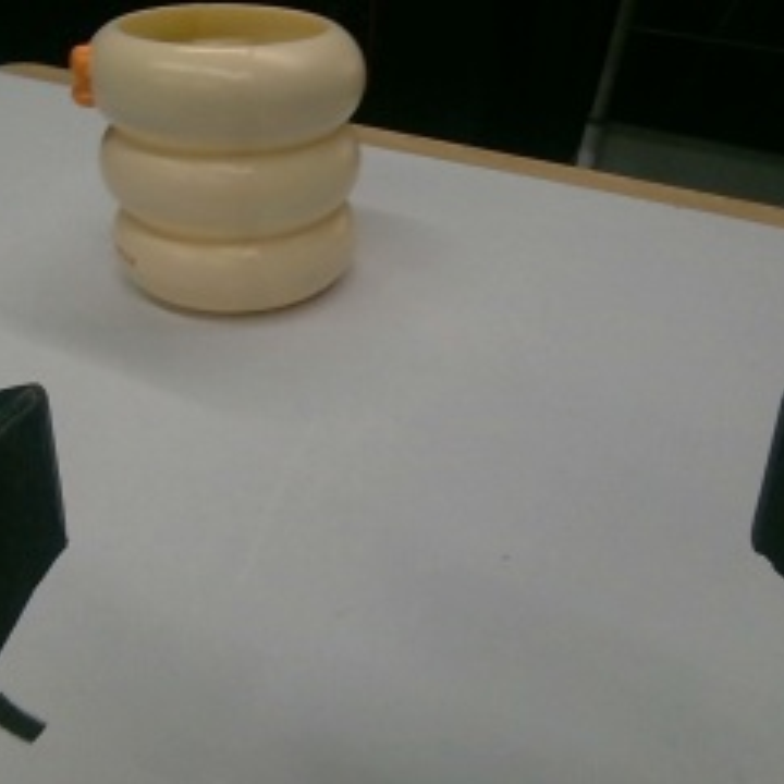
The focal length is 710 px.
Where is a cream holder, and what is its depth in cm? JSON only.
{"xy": [227, 83], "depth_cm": 22.7}
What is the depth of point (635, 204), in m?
0.397
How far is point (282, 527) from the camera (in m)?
0.198
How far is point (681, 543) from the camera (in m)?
0.197
